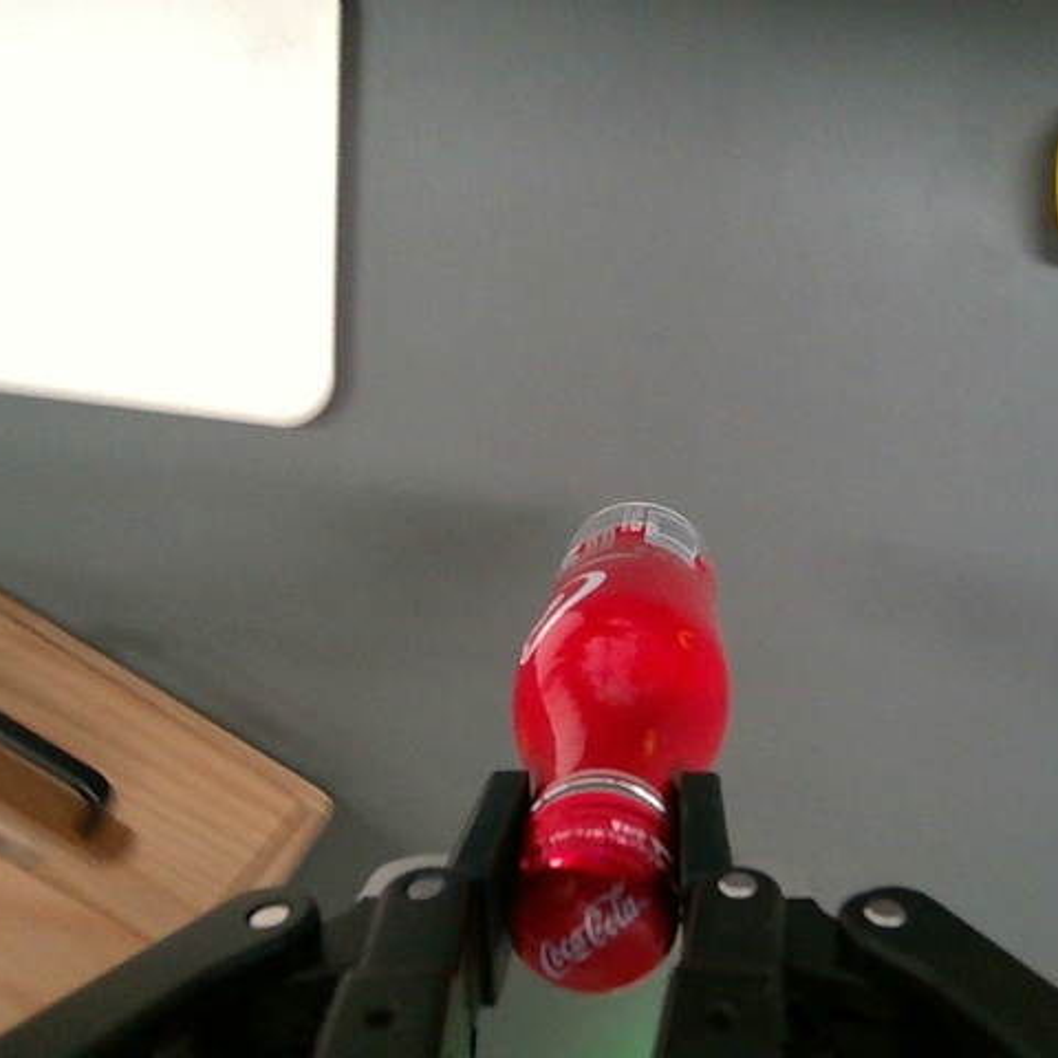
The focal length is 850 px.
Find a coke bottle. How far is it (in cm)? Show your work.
Pixel: (616, 686)
Edges: (518, 746), (719, 748)
Apparent size = √((719 − 518)² + (748 − 746)²) = 201 px
Real size ≈ 4.1 cm
Distance = focal length × real size ÷ apparent size = 850 × 4.1 ÷ 201 = 17.3 cm
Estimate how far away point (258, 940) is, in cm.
9.8
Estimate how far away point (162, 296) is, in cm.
50.1
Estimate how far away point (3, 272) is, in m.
0.500
